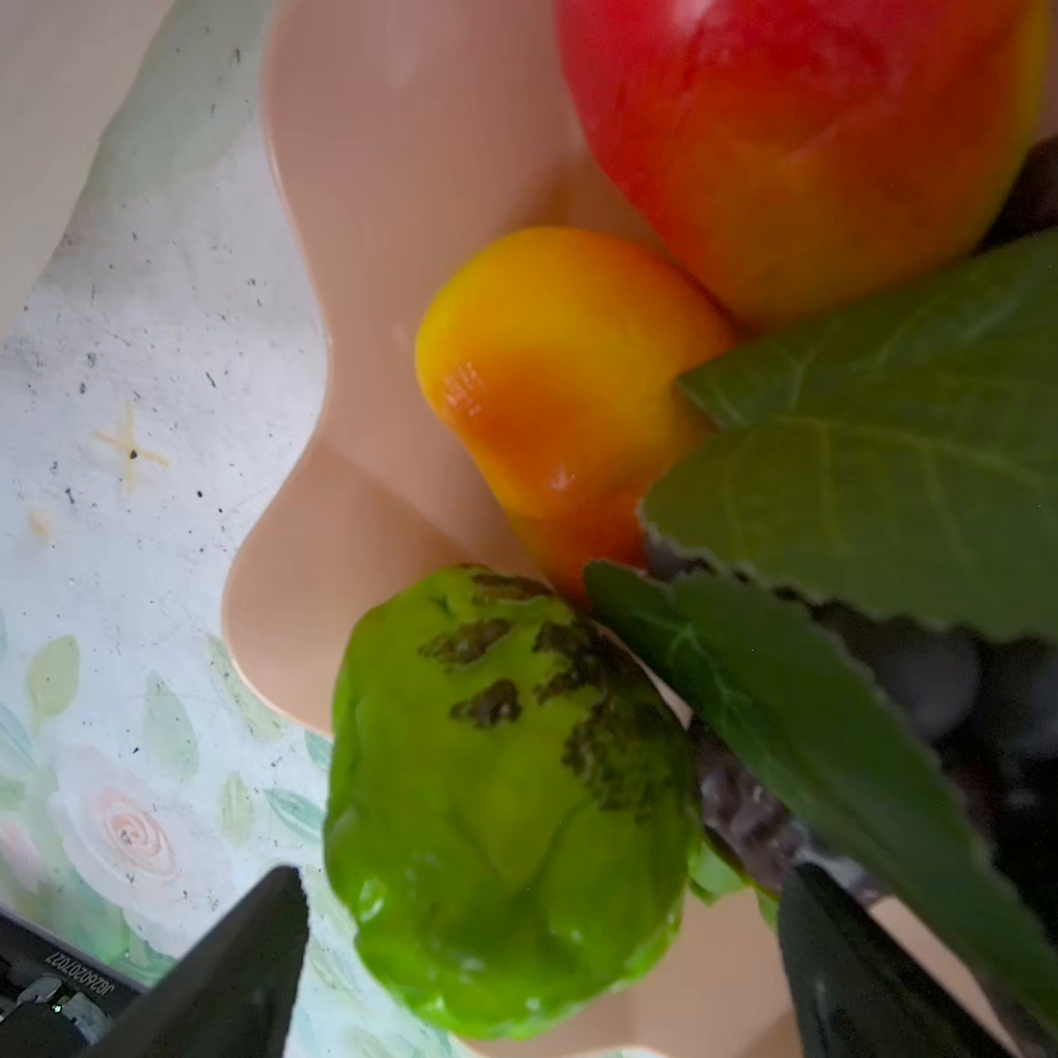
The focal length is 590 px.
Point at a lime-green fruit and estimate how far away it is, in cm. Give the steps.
Pixel: (510, 807)
Endpoints: (332, 889), (666, 704)
Size in the image = √((666 - 332)² + (889 - 704)²) = 382 px
Real size ≈ 5.3 cm
Distance = focal length · real size / size in the image = 590 · 5.3 / 382 = 8.2 cm
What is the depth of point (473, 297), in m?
0.09
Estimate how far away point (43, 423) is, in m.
0.22
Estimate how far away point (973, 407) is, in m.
0.06
